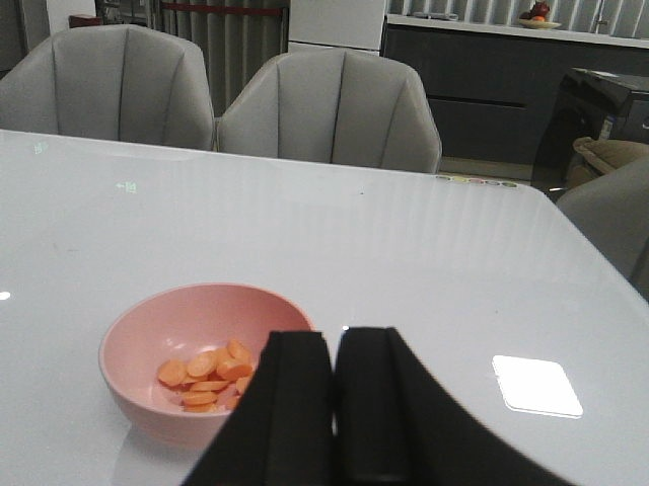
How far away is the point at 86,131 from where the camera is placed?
3.772ft

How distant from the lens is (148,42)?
1132mm

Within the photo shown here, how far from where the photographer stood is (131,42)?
114.2 centimetres

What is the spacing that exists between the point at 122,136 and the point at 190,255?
0.76 m

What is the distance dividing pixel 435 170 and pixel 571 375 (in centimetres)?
65.1

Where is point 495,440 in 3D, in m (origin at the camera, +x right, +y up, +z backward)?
(0.026, -0.032, -0.077)

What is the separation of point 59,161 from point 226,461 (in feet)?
2.66

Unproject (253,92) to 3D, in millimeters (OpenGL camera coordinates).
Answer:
(-165, 306, -1088)

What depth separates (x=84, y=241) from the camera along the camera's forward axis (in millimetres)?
545

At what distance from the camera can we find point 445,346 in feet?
1.42

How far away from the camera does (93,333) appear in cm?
40.7

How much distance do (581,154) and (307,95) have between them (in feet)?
3.15

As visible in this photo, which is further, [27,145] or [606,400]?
[27,145]

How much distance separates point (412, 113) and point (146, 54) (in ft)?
2.00

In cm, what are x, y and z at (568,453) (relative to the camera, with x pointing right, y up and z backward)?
(16.4, -15.1, -34.3)

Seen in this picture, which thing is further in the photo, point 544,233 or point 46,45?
point 46,45

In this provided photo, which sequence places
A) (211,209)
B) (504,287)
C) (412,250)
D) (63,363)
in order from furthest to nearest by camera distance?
(211,209), (412,250), (504,287), (63,363)

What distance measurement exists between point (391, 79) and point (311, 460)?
1.09 metres

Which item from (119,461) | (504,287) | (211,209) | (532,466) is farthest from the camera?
(211,209)

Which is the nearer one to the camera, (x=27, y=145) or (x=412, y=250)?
(x=412, y=250)

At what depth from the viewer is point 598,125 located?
1.71 meters

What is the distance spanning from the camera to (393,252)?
585 mm

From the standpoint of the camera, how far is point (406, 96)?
3.514 ft
